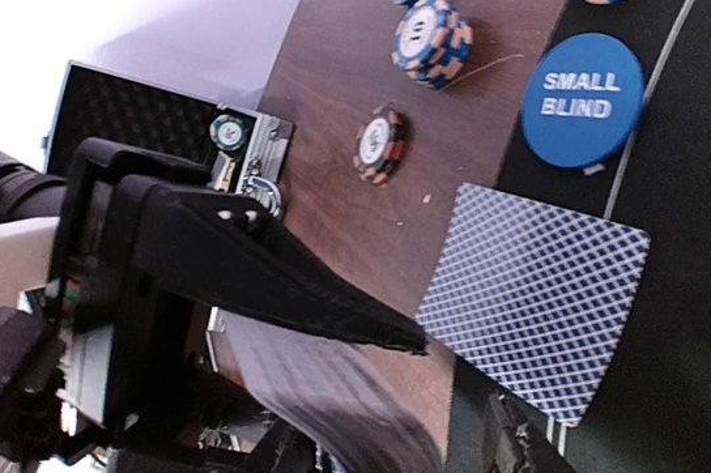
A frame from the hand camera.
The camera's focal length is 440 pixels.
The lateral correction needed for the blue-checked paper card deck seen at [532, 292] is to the right.
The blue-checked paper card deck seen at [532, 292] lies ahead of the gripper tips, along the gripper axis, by 5.2cm.
